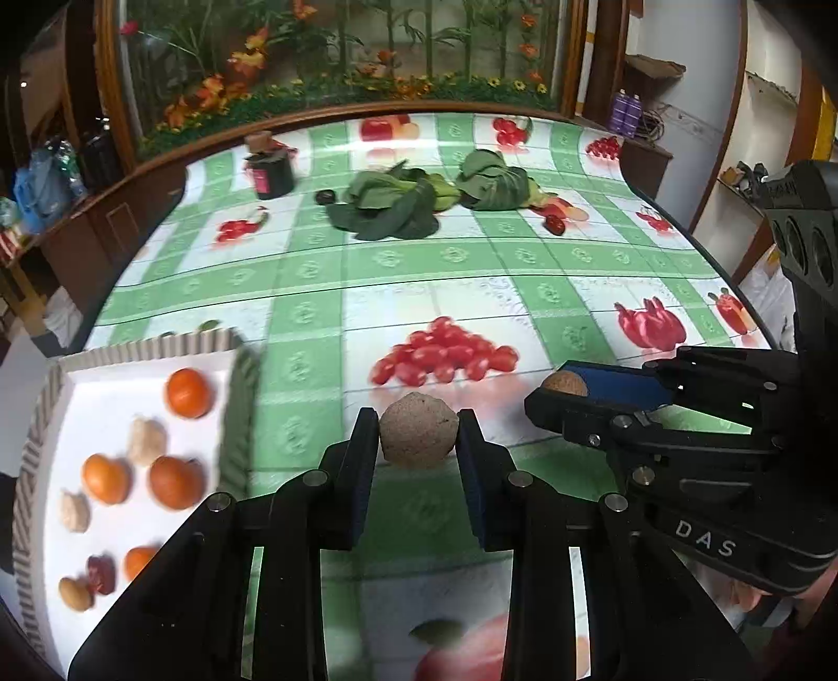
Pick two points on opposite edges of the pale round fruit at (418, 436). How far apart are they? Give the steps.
Real size ≈ 2.8 cm
Endpoints: (417, 467), (420, 392)
Size in the image = √((420 - 417)² + (467 - 392)²) = 75 px
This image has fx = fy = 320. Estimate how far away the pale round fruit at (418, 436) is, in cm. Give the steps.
Distance = focal length × real size / size in the image = 320 × 2.8 / 75 = 11.9 cm
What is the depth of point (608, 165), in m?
0.45
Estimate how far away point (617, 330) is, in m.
0.23
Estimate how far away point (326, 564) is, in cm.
12.6
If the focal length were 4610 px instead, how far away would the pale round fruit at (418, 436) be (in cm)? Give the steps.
Distance = focal length × real size / size in the image = 4610 × 2.8 / 75 = 172.1 cm
